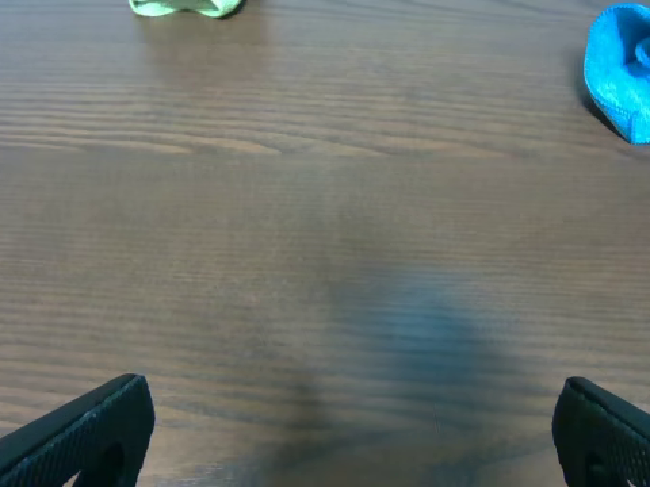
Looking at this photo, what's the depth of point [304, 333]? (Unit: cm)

22.5 cm

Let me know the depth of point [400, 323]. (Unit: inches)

8.9 in

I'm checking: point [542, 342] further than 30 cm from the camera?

no

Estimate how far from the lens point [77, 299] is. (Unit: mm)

240 mm

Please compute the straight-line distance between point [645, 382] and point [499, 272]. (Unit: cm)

8.7 cm

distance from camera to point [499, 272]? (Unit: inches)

9.6 in

